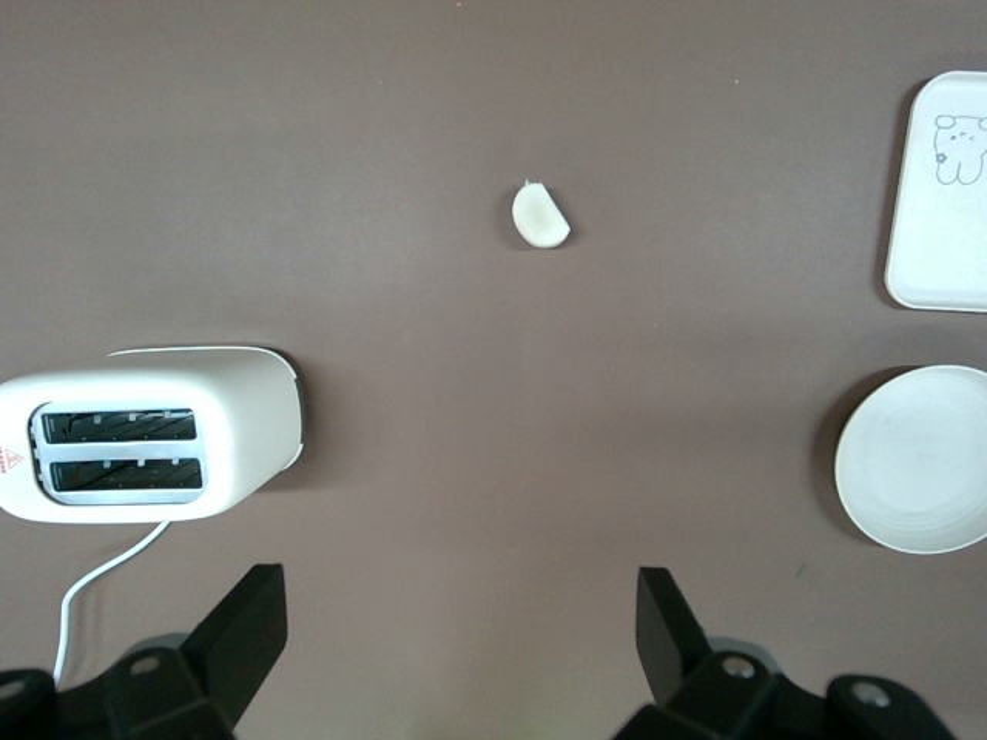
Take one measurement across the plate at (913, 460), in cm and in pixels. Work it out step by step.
Actual size ≈ 19.4 cm
Opposite edges: (910, 370), (910, 552)
Size in pixels = 552 − 370 = 182 px
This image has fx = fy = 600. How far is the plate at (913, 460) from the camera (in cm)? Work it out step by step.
Distance from the camera = focal length × actual size ÷ size in pixels = 600 × 19.4 ÷ 182 = 64.0 cm
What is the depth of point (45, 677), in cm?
10.1
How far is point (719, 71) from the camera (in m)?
0.57
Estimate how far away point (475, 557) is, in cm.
66.0
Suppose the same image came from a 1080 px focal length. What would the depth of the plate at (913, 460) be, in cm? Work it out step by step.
Distance from the camera = focal length × actual size ÷ size in pixels = 1080 × 19.4 ÷ 182 = 115.1 cm
